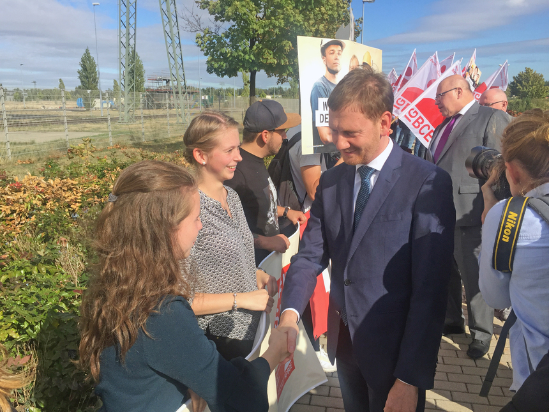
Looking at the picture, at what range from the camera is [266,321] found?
2135 millimetres

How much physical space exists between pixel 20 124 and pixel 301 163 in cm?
1306

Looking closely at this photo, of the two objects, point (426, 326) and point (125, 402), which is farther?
point (426, 326)

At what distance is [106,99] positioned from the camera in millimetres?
20125

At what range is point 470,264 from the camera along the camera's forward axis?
4156 millimetres

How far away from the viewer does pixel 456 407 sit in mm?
3254

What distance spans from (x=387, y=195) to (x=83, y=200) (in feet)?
11.3

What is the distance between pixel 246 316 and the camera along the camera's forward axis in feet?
6.79

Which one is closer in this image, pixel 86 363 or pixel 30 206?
pixel 86 363

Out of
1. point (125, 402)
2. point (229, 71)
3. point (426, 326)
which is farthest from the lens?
point (229, 71)

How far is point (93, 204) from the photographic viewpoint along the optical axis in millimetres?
4234

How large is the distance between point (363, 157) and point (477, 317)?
289 cm

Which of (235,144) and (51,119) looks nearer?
(235,144)

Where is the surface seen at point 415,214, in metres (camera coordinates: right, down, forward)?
(0.60, 0.04, 1.77)

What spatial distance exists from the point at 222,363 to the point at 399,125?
832 cm

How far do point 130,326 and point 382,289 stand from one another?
1088mm

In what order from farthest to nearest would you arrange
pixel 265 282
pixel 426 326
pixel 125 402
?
pixel 265 282 > pixel 426 326 > pixel 125 402

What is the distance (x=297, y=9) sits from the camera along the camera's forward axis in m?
19.5

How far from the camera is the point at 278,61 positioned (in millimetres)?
20172

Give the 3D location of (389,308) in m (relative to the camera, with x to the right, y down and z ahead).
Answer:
(0.52, 0.46, 1.87)

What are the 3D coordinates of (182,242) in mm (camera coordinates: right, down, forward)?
(-340, 134, 1528)

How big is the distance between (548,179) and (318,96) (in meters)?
2.22

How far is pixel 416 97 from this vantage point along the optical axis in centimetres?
657
